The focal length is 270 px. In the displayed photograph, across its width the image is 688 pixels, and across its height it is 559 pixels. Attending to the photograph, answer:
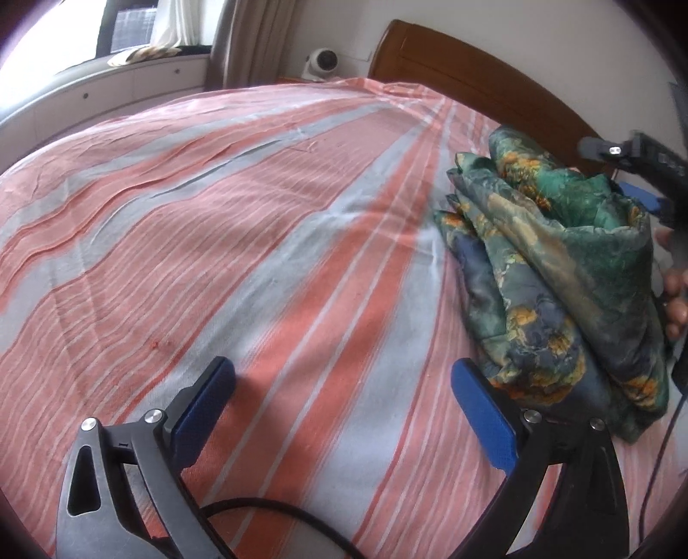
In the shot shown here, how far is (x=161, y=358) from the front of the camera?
70 millimetres

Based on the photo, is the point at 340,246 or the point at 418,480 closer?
the point at 418,480

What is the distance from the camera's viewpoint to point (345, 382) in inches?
3.42

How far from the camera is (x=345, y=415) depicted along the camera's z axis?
7.9 centimetres

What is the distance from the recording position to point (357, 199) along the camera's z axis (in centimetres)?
17.0

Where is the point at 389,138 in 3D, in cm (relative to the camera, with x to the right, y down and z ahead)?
(6.7, -21.1, 32.8)

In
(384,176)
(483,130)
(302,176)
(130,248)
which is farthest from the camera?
(483,130)

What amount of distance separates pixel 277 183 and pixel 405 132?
0.372 m

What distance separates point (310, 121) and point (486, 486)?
35.1 cm

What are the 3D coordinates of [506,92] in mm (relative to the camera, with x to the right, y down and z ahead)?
(980, -1168, 1020)

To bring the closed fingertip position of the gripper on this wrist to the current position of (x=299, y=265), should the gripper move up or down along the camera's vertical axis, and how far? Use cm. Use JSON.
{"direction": "up", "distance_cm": 4.4}

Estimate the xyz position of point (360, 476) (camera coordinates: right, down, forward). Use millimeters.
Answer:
(5, 58, 66)

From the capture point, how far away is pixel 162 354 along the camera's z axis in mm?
71

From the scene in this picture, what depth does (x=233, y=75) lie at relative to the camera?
3.681ft

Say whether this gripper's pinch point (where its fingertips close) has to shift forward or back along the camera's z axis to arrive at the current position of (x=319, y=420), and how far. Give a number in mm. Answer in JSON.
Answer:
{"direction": "back", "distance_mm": 55}

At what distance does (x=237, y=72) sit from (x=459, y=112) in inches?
52.17

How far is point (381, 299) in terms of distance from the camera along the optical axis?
11.7cm

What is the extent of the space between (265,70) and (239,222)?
6.306 feet

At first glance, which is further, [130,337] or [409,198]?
[409,198]

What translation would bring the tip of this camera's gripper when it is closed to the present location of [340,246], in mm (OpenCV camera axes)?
(-1, -55, 1)

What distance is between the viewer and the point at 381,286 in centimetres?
12.3

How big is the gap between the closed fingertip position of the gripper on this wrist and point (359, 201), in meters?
0.100

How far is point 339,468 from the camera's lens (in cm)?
6.6

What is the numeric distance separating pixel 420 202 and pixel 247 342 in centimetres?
17.8

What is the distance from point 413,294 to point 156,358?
11.4 cm

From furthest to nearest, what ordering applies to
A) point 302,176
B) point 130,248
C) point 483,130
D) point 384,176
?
point 483,130 > point 384,176 > point 302,176 > point 130,248

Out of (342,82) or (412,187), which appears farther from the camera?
(342,82)
